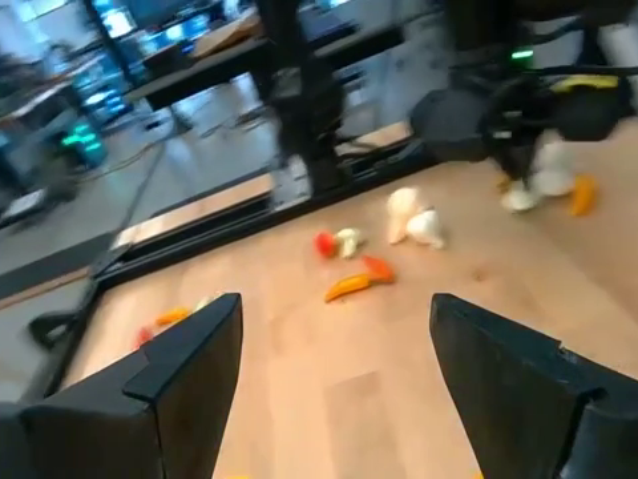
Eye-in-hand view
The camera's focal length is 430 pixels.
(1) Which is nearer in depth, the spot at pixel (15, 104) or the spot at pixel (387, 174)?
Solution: spot at pixel (387, 174)
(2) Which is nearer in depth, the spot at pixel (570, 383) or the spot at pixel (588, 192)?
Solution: spot at pixel (570, 383)
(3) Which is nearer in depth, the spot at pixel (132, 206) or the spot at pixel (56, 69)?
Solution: spot at pixel (132, 206)
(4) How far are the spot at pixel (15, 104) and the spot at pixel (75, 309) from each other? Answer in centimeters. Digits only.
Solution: 417.9
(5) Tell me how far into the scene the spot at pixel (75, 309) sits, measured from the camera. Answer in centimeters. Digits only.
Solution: 55.3
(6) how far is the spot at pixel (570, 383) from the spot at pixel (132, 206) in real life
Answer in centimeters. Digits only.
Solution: 341.2
